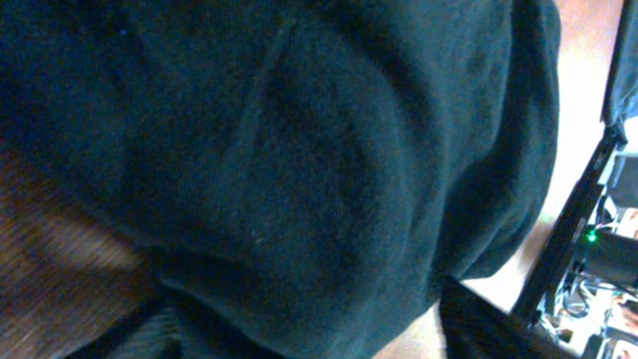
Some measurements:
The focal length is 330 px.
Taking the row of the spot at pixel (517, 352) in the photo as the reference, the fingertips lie above it.
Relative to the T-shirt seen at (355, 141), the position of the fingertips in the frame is lower.
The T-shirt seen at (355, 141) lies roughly 49 mm from the fingertips.
